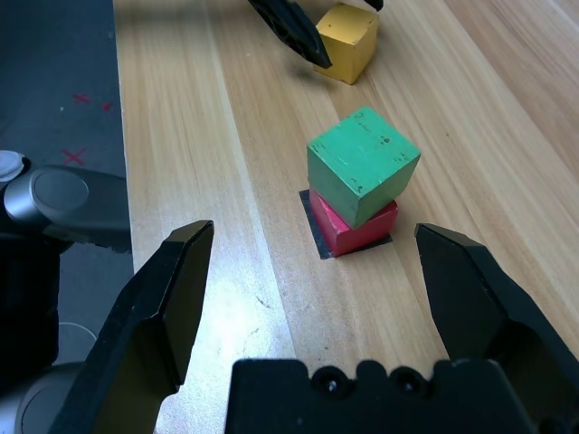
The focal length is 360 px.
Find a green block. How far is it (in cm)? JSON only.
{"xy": [363, 163], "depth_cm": 17.3}
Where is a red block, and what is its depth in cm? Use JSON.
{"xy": [342, 239], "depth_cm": 21.0}
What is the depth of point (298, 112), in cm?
29.3
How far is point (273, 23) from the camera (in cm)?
28.2
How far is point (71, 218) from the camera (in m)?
0.39
